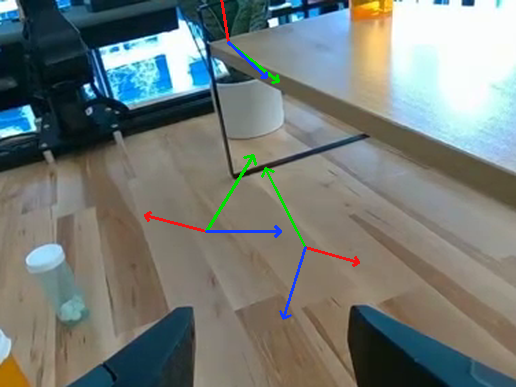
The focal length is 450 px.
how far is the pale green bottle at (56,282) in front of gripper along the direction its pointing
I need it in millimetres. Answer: 196 millimeters
